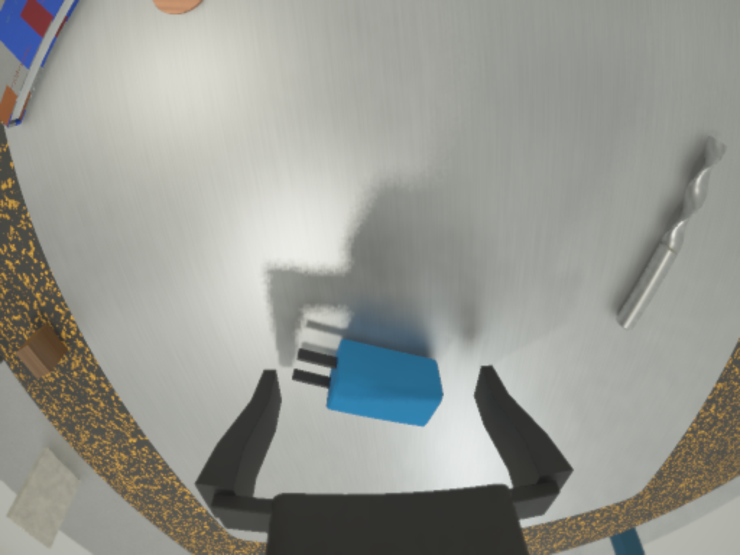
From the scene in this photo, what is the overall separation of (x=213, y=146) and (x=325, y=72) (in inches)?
1.92

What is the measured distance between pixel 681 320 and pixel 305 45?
0.766ft

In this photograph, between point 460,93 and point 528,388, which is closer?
point 460,93

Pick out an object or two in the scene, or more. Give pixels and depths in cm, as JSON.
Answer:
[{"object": "plug", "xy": [376, 382], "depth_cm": 15.0}, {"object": "cube", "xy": [42, 351], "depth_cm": 16.0}]

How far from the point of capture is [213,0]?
0.324ft

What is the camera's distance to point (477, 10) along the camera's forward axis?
0.102m

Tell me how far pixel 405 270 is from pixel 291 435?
12.6cm

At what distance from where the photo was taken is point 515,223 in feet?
0.464

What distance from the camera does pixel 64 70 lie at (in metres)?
0.104

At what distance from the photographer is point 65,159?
0.124 meters

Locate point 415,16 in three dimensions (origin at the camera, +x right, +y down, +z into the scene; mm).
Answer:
(15, -86, 104)

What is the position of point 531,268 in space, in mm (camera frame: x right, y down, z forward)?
(68, -4, 152)

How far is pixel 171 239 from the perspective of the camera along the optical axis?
145mm

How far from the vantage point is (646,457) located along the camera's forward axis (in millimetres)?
244

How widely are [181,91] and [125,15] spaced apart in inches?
1.66

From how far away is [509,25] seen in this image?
104mm

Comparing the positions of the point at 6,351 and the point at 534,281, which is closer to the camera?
the point at 534,281

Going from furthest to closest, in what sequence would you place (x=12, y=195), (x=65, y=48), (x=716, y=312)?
(x=716, y=312) > (x=12, y=195) > (x=65, y=48)
